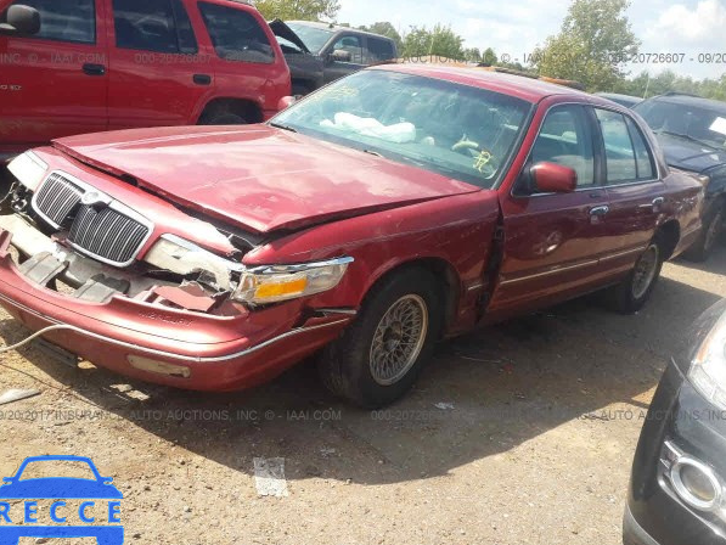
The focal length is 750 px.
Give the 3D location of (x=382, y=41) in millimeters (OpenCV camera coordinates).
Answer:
(351, -4152, 13540)

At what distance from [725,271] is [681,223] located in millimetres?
2963

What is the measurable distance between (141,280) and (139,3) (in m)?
4.33

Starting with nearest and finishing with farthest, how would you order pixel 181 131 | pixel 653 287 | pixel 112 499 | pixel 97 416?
pixel 112 499 → pixel 97 416 → pixel 181 131 → pixel 653 287

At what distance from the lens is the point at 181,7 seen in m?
6.98

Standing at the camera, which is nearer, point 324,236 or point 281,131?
point 324,236

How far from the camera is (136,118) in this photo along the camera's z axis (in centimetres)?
665

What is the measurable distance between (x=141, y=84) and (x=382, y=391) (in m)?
4.19

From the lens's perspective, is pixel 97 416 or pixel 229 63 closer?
pixel 97 416

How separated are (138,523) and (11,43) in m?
4.46

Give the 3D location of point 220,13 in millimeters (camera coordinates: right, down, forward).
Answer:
(-1394, -2532, 7362)

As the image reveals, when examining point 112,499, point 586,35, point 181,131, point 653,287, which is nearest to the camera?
point 112,499

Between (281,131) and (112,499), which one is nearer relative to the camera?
(112,499)

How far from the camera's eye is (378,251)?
330 centimetres

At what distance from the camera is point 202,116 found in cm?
723

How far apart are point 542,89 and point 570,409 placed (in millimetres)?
2007

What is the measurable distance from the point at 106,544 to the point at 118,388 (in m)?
1.08

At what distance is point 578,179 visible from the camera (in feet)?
15.0

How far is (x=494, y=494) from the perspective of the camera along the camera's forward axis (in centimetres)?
324

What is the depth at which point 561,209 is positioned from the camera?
4.42 m

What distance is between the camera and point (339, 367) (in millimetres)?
3454

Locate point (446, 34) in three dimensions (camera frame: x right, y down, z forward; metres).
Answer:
(3.58, -10.15, 32.08)

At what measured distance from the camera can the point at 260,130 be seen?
15.1 ft
